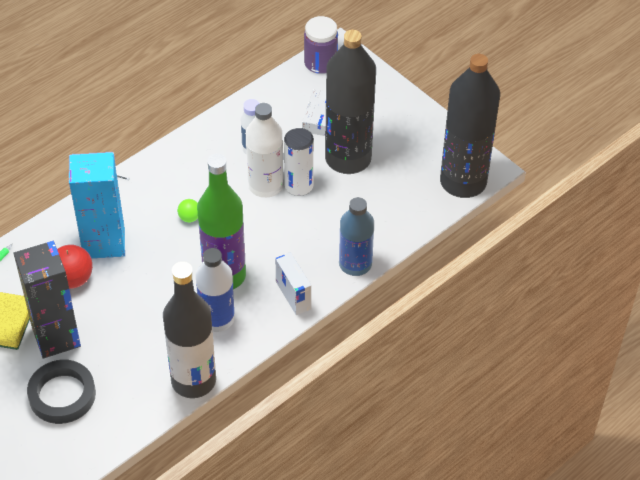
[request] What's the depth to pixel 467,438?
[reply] 2.56 meters
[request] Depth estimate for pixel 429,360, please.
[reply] 2.22 meters
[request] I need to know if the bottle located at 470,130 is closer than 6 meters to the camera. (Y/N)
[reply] Y
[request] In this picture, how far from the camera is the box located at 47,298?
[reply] 2.37 meters
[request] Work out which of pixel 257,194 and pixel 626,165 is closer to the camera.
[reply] pixel 626,165
